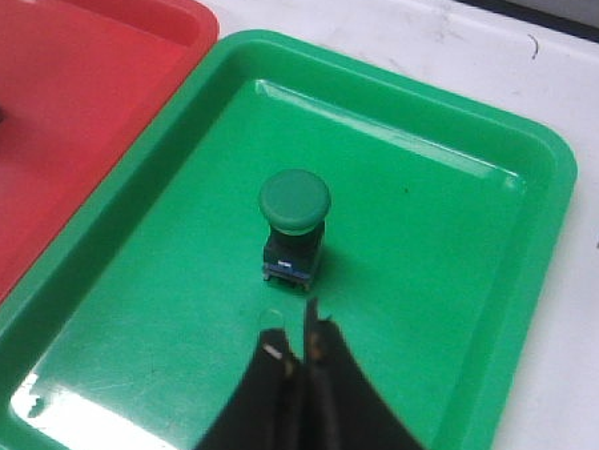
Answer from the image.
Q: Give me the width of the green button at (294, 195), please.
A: 3.6 centimetres
